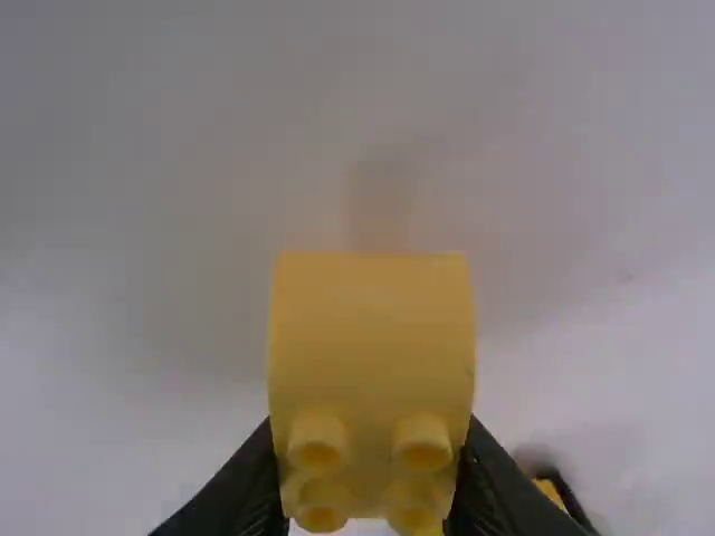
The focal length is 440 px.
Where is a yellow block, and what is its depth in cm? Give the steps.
Position in the image: (371, 345)
Opposite edges: (269, 392), (472, 394)
Size in pixels = √((472 − 269)² + (394 − 392)²) = 203 px
True size ≈ 3.1 cm
Depth = focal length × true size / size in pixels = 440 × 3.1 / 203 = 6.7 cm
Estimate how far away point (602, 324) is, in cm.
11.6
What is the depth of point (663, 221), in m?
0.102
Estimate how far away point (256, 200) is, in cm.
8.7
